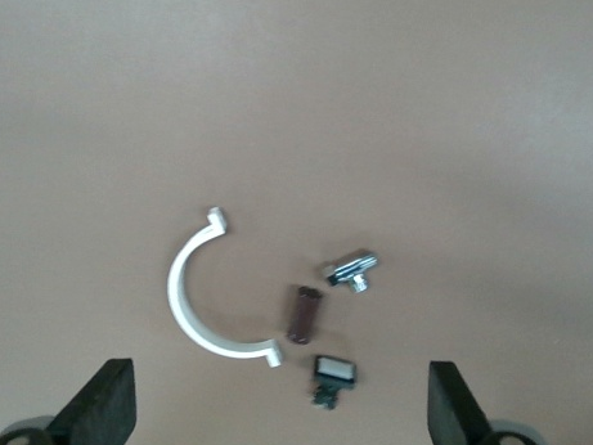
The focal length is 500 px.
Question: how far away is the spot at (328, 275) from the camera in this shot
Reply in plain English.
Answer: In camera coordinates, the spot at (328, 275) has a depth of 56.3 cm.

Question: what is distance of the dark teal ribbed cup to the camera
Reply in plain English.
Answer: I don't see the dark teal ribbed cup anywhere in the frame.

Question: what is distance between the spot at (52, 428) and the white curved bracket located at (178, 300)
Reply in plain English.
Answer: The segment joining the spot at (52, 428) and the white curved bracket located at (178, 300) has a length of 47.1 cm.

